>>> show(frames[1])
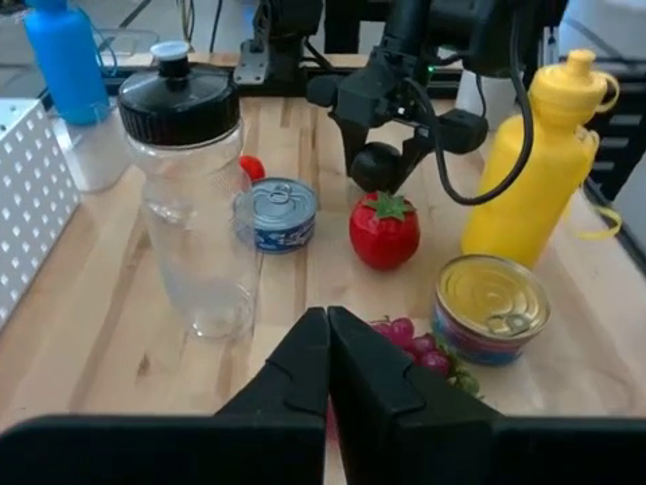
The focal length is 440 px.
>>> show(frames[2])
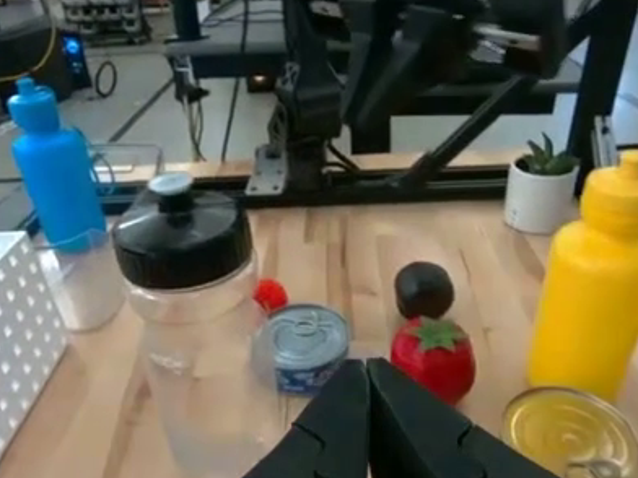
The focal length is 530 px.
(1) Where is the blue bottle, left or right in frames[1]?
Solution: left
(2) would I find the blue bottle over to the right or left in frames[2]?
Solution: left
